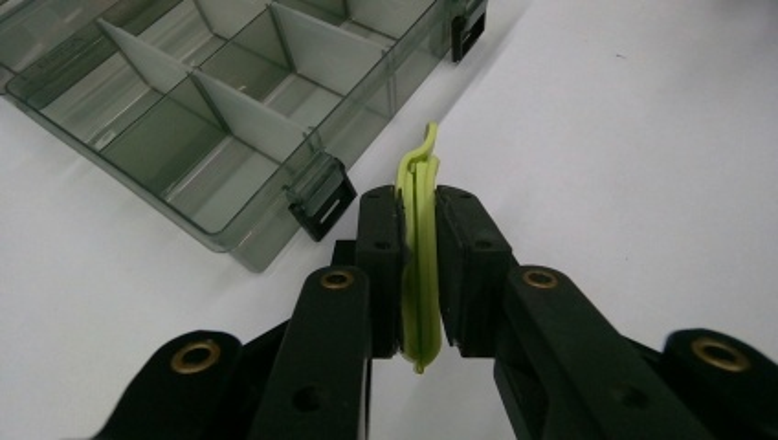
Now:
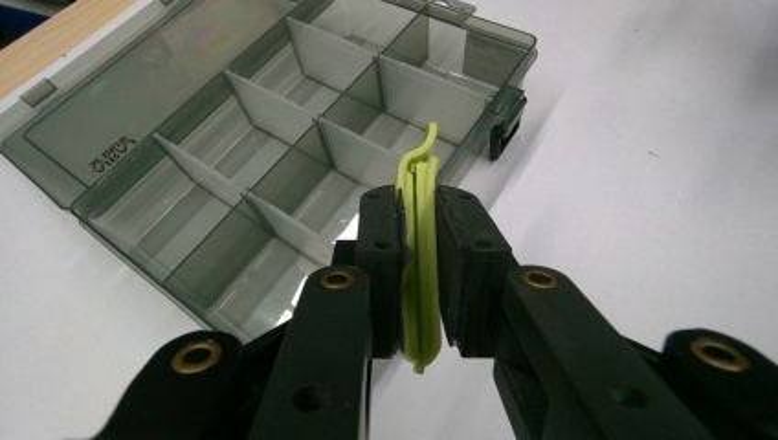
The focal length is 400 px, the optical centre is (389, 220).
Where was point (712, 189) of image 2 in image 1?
[679, 87]
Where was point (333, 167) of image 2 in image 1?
[292, 70]
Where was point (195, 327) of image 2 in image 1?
[145, 219]
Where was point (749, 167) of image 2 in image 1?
[717, 67]
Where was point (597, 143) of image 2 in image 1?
[564, 47]
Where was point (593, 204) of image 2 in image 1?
[557, 102]
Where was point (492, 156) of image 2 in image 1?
[456, 57]
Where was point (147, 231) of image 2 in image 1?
[100, 132]
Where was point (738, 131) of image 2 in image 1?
[709, 34]
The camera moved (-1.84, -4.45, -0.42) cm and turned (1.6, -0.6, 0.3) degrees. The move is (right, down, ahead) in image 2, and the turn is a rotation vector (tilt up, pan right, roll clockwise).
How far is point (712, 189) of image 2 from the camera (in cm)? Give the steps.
Same point in image 1: (679, 87)
Lens distortion: small
Corrected for the turn = (679, 87) rotated by (-1.6, 0.6, -0.3) degrees = (682, 97)
Parallax in y = 97 - 189 = -92 px
Pixels from centre = 97 - 220 = -123 px
Depth = (focal length * move down - pixels from centre * move ahead) / parallax = (400 * (-4.45) - (-123) * (-0.42)) / (-92) = (-1780 - 51.66) / (-92) = -1831.66 / (-92) = 19.9 cm
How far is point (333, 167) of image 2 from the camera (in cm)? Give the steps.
Same point in image 1: (292, 70)
Lens distortion: small
Corrected for the turn = (292, 70) rotated by (-1.6, 0.6, -0.3) degrees = (297, 83)
Parallax in y = 83 - 167 = -84 px
Pixels from centre = 83 - 220 = -137 px
Depth = (focal length * move down - pixels from centre * move ahead) / parallax = (400 * (-4.45) - (-137) * (-0.42)) / (-84) = (-1780 - 57.54) / (-84) = -1837.54 / (-84) = 21.9 cm
